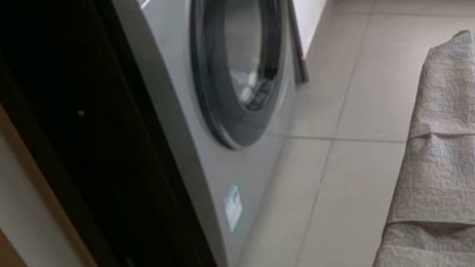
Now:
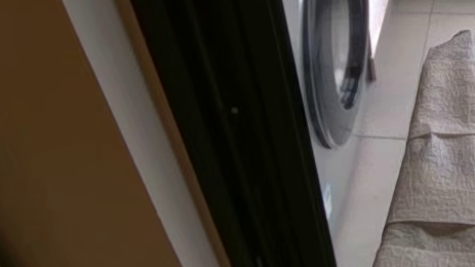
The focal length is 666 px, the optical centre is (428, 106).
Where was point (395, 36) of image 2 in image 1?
[331, 37]
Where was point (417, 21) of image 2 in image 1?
[355, 22]
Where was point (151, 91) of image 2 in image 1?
out of view
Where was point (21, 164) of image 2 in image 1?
out of view
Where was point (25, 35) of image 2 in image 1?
out of view
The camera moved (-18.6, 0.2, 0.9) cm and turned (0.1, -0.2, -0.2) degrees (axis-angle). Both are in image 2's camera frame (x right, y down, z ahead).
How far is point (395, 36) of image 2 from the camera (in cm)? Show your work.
In image 1: (331, 37)
Lens distortion: small
Without the rotation = (331, 37) rotated by (-0.1, 0.2, 0.2) degrees = (334, 38)
Shift in x = 334 - 395 = -61 px
Pixels from centre = 334 - 428 = -94 px
Depth = (focal length × move right - pixels from centre × move ahead) / shift = (666 × (-18.6) - (-94) × 0.9) / (-61) = (-12387.6 - (-84.6)) / (-61) = -12303 / (-61) = 201.7 cm
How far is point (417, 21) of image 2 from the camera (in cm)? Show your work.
In image 1: (355, 22)
Lens distortion: small
Without the rotation = (355, 22) rotated by (-0.1, 0.2, 0.2) degrees = (358, 23)
Shift in x = 358 - 417 = -59 px
Pixels from centre = 358 - 428 = -70 px
Depth = (focal length × move right - pixels from centre × move ahead) / shift = (666 × (-18.6) - (-70) × 0.9) / (-59) = (-12387.6 - (-63)) / (-59) = -12324.6 / (-59) = 208.9 cm
